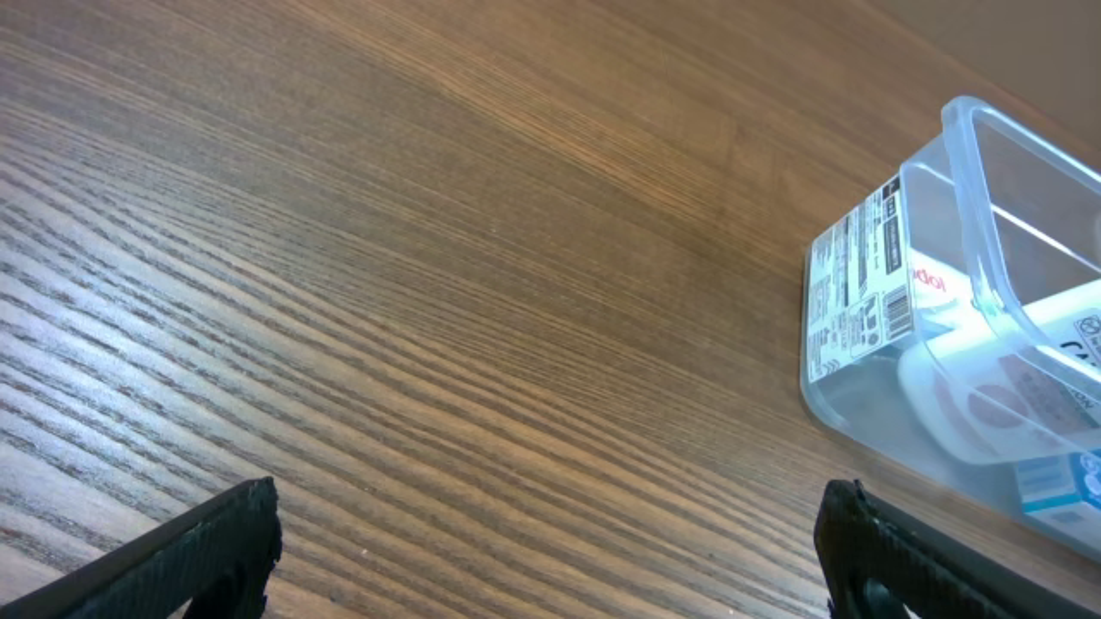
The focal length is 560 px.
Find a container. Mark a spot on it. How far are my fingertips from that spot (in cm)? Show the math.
Where the fingertips would meet: at (547, 507), depth ≈ 9.5 cm
Container: at (950, 363), depth ≈ 19.9 cm
Ahead = object depth - fingertip depth = 19.9 - 9.5 = 10.4 cm
Right of the fingertips ≈ 14.4 cm
Down from the fingertips ≈ -1.4 cm
Distance = sqrt(ahead^2 + right^2 + down^2) = sqrt(10.4^2 + 14.4^2 + (-1.4)^2) = 17.8 cm
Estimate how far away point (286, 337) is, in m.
0.186
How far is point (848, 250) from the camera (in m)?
0.261
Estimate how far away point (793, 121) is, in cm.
37.0
